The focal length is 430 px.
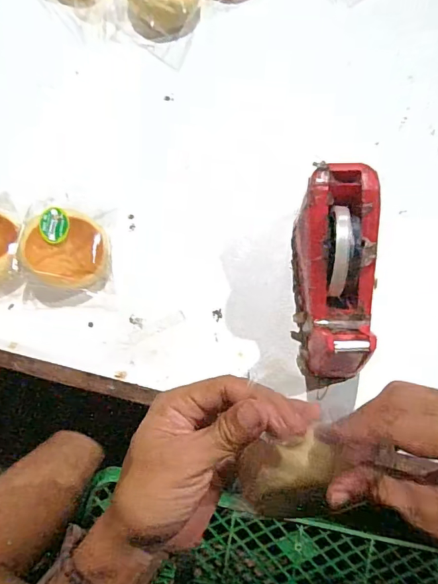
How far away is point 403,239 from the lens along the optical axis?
0.52m

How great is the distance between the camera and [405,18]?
594 millimetres

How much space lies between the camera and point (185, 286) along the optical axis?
20.42 inches

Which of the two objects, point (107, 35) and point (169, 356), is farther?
point (107, 35)

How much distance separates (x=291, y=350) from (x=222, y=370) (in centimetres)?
8.1

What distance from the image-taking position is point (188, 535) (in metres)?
0.25

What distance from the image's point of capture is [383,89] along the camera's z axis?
573 millimetres

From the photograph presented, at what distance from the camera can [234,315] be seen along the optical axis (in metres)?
0.50

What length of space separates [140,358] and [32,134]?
12.68 inches

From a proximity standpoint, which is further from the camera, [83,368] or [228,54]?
[228,54]

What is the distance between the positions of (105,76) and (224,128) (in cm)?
17.0

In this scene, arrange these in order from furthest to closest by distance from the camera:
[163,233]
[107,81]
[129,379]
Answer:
[107,81], [163,233], [129,379]

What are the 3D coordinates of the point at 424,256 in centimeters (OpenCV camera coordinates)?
(24.3, -4.0, 51.1)

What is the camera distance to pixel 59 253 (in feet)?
1.59

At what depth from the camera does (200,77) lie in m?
0.59

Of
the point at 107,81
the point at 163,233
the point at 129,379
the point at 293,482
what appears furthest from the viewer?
the point at 107,81

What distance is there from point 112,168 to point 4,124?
0.15 m

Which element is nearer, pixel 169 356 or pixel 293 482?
pixel 293 482

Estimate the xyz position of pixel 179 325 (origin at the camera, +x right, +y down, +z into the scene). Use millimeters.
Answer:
(-45, 41, 504)

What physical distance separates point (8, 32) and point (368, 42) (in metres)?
0.47

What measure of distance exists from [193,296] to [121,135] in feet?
0.75

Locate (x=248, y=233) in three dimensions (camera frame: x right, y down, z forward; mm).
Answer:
(36, -69, 531)

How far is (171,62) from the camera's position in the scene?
1.948 ft
